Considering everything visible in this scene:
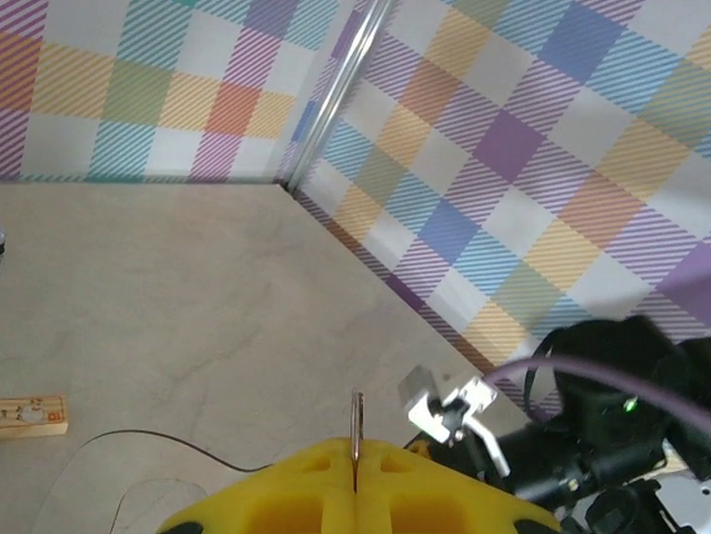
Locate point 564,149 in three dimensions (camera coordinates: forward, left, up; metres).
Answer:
(0.771, -0.323, 0.180)

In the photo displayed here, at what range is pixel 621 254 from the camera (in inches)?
29.26

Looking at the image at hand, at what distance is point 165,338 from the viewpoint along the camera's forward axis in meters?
0.52

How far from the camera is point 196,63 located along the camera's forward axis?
724mm

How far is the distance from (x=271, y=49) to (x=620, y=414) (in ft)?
2.44

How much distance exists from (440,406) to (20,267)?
447 mm

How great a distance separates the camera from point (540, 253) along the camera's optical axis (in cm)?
80.9

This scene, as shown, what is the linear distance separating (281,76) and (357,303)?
16.37 inches

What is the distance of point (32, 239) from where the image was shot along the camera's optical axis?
54.1cm

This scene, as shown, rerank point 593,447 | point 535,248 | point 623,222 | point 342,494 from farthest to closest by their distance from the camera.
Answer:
point 535,248 > point 623,222 > point 593,447 > point 342,494

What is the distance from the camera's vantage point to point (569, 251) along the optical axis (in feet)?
2.57

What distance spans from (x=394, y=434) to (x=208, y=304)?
0.893 feet

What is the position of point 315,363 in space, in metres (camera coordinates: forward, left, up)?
(0.613, 0.049, -0.120)

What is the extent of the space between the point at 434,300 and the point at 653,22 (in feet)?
1.75

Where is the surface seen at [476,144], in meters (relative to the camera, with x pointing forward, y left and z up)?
(0.848, -0.205, 0.206)

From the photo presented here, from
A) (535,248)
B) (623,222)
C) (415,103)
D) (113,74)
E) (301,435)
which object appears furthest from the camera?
(415,103)

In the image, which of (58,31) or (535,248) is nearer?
(58,31)

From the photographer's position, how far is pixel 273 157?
3.242ft

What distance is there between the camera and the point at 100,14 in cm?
58.7

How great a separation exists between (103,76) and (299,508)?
704mm

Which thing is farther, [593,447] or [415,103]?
[415,103]

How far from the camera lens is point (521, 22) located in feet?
2.56

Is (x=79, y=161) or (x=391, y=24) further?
(x=391, y=24)
